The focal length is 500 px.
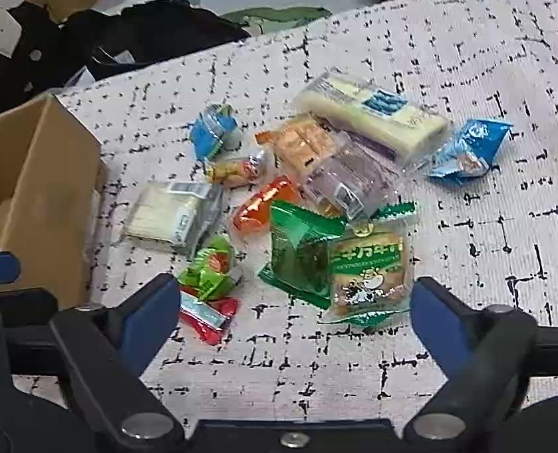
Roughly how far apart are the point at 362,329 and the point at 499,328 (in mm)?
213

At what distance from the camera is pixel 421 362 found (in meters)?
0.268

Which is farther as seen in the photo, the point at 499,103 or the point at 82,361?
the point at 499,103

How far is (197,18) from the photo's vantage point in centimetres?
117.2

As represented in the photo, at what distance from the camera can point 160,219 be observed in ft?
1.216

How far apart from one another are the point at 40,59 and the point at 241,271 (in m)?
1.365

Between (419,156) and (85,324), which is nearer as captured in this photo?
(85,324)

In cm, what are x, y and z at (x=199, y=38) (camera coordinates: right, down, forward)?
(-19.6, -45.4, 114.4)

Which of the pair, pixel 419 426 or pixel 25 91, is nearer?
pixel 419 426

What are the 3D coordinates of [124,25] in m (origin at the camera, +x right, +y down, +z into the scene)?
(-0.385, -0.485, 1.111)

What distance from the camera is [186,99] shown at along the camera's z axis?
18.95 inches

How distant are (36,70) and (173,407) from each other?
140.6 cm

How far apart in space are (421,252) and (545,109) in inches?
5.34

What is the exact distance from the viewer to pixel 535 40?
1.131ft

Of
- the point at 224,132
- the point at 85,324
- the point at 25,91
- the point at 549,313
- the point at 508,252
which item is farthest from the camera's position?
the point at 25,91

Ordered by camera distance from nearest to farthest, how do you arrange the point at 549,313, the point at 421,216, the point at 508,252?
the point at 549,313 < the point at 508,252 < the point at 421,216

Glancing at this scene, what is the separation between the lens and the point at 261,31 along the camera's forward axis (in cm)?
131.1

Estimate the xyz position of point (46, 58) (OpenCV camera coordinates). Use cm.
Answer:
(-73.7, -50.7, 137.3)

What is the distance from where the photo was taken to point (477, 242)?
11.65 inches

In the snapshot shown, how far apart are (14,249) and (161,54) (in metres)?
0.889

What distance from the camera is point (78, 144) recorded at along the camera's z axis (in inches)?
15.98

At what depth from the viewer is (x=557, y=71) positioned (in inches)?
12.45

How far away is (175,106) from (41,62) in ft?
3.789
